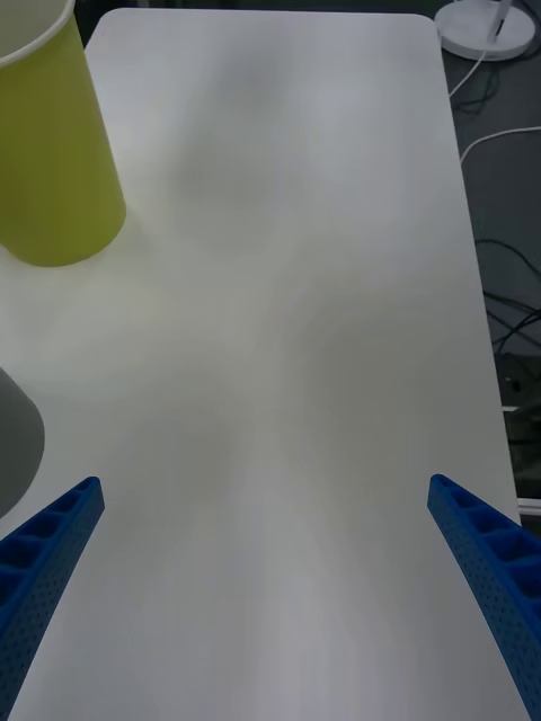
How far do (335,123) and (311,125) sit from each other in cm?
3.5

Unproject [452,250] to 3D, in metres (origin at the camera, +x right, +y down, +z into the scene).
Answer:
(0.219, -0.134, 0.527)

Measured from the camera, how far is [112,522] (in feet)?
1.27

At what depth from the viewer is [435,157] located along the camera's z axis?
60.8cm

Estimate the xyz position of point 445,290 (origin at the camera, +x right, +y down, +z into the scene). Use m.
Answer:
(0.200, -0.082, 0.499)

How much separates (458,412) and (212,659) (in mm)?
304

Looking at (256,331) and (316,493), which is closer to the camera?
(316,493)

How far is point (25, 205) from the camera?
1.442 ft

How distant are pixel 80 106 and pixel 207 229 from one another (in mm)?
188

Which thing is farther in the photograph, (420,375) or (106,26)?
(106,26)

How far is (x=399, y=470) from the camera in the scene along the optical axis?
15.88 inches

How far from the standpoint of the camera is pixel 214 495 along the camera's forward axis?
396 millimetres

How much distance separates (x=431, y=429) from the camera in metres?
0.42

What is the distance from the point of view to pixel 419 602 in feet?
1.16

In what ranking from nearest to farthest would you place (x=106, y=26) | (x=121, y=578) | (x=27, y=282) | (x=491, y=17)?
(x=121, y=578) → (x=27, y=282) → (x=106, y=26) → (x=491, y=17)

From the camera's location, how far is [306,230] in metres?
0.55

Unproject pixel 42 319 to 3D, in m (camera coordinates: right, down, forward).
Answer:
(-0.253, -0.049, 0.492)

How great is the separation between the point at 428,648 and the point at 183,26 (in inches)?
38.63

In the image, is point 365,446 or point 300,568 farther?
point 365,446

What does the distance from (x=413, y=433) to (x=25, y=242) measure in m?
0.46

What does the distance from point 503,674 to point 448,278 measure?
376mm

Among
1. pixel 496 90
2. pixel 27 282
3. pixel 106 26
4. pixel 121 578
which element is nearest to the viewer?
pixel 121 578

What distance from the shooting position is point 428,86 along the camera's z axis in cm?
68.7
